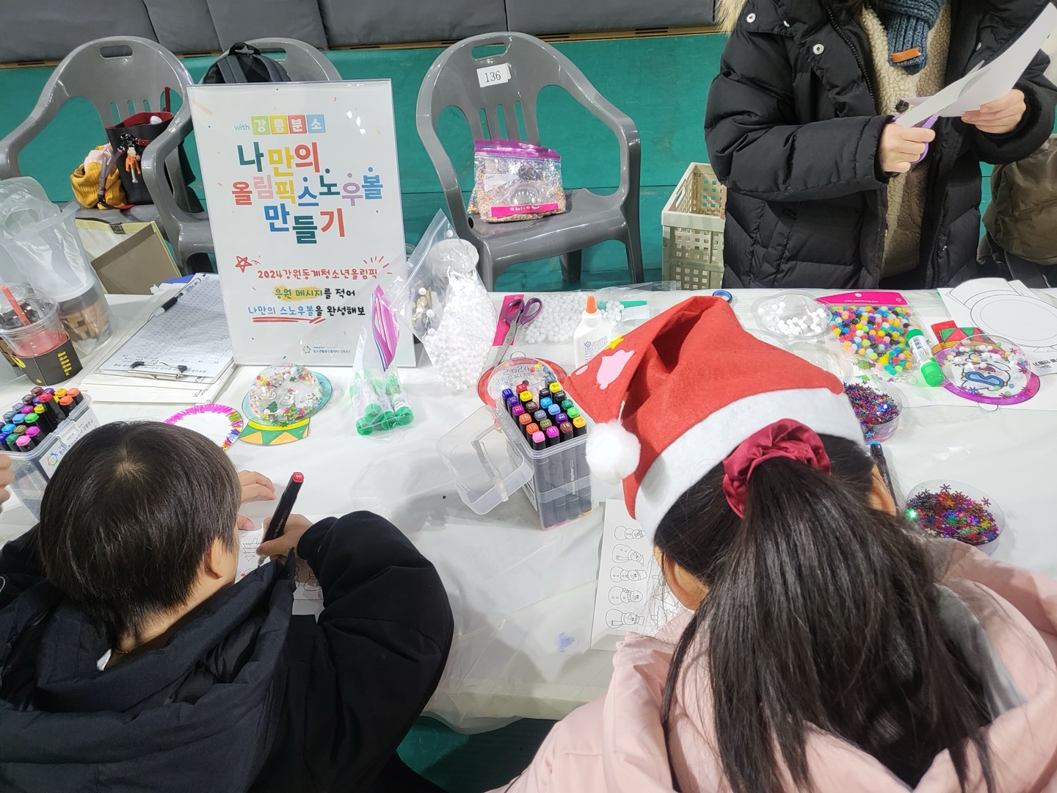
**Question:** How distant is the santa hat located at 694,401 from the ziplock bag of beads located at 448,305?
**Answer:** ~1.9 ft

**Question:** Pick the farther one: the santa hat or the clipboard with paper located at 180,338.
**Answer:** the clipboard with paper

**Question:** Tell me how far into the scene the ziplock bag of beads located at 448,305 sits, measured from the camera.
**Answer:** ~4.1 ft

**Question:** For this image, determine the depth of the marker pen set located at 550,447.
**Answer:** ~3.2 ft

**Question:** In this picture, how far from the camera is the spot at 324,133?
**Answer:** ~3.9 ft

